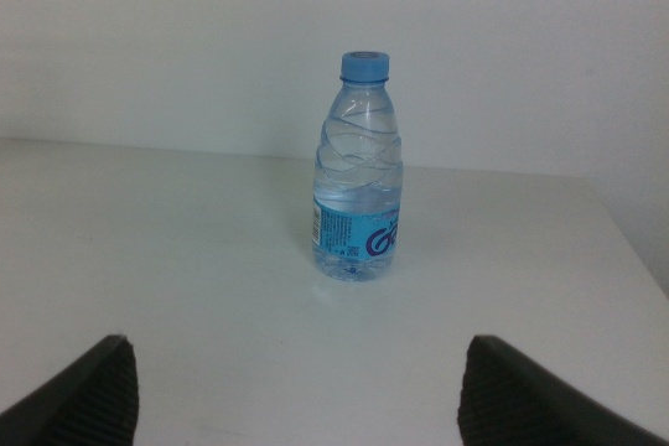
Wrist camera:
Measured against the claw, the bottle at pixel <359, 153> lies right.
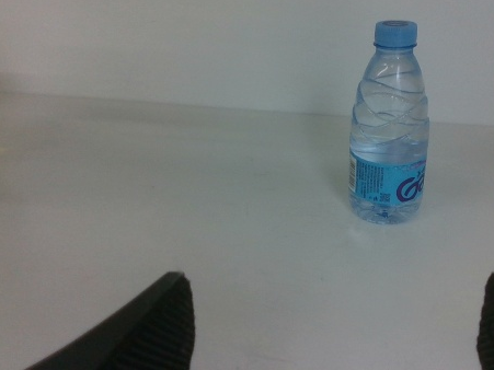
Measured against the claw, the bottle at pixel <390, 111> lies right.
